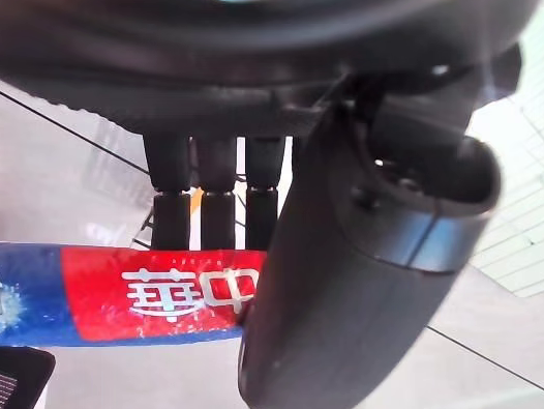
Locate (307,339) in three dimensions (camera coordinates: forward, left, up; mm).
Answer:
(60, -7, -26)

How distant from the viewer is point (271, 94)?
2.06 inches

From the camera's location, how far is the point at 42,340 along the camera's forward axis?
0.08m

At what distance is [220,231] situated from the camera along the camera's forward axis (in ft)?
0.43

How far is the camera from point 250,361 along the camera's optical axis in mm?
76

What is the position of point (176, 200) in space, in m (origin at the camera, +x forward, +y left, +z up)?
(0.132, 0.042, 0.002)

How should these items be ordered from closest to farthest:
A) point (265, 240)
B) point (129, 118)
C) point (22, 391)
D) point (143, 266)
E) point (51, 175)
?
point (129, 118), point (143, 266), point (265, 240), point (22, 391), point (51, 175)

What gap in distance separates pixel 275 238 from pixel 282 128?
0.95 inches

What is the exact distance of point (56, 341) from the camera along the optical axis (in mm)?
79

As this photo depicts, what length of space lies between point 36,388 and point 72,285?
45.8cm

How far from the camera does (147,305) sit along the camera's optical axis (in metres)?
0.09

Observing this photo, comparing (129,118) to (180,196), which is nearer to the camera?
(129,118)

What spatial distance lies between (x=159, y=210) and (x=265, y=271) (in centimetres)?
7.8

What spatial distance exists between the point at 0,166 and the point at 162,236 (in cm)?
62.8

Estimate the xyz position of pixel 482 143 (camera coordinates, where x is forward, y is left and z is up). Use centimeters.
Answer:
(5.6, -3.7, 1.1)

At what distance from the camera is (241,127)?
68 millimetres

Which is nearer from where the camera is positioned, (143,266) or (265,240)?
(143,266)

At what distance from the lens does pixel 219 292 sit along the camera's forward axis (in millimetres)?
97

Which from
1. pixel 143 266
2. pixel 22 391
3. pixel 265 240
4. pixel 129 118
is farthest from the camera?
pixel 22 391

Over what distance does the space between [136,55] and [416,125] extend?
42mm

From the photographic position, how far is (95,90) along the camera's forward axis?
1.96 inches

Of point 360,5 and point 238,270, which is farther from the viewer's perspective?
point 238,270
